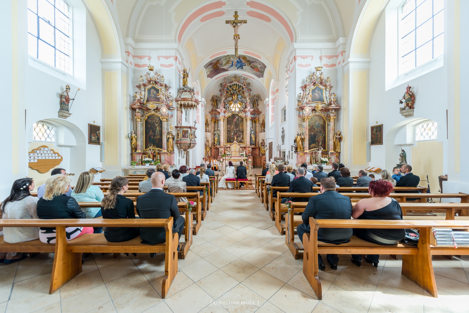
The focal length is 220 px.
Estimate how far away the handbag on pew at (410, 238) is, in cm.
252.7
